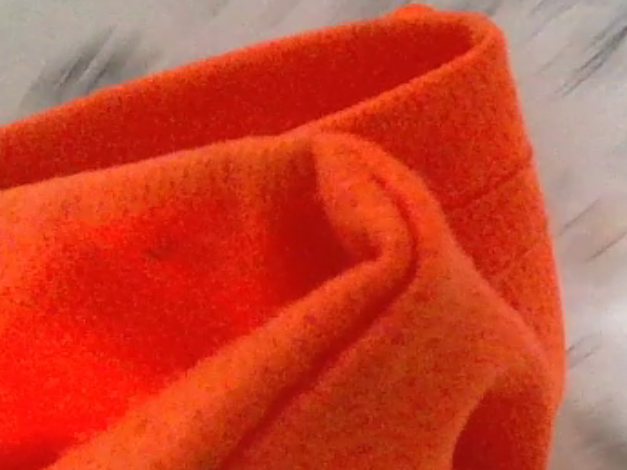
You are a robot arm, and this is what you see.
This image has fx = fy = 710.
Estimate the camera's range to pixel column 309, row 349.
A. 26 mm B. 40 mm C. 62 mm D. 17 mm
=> C
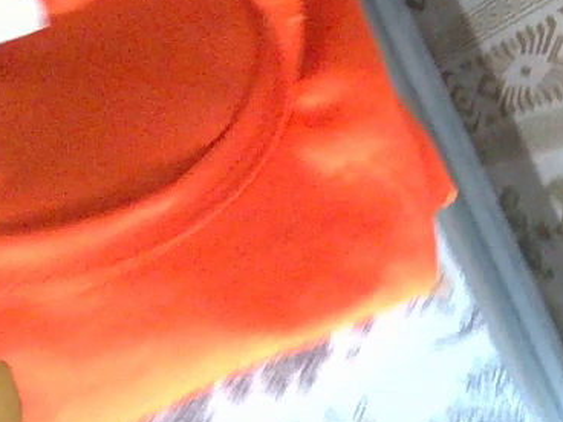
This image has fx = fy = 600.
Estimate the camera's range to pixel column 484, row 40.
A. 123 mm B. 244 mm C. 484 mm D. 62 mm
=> B
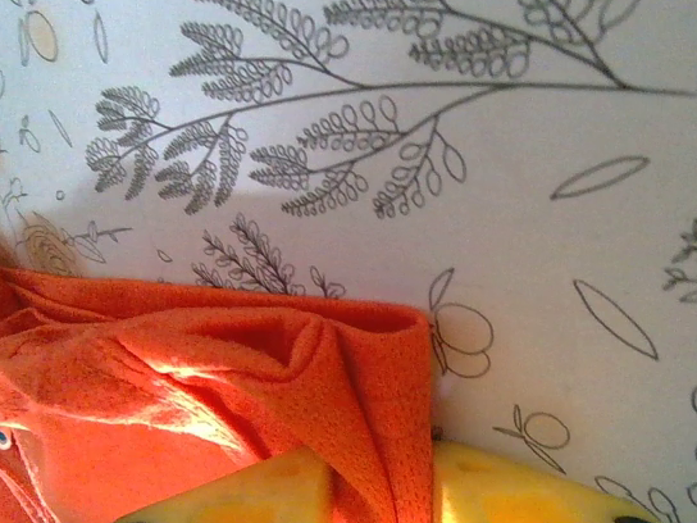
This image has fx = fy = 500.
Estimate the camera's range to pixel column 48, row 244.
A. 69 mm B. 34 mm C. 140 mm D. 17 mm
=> C
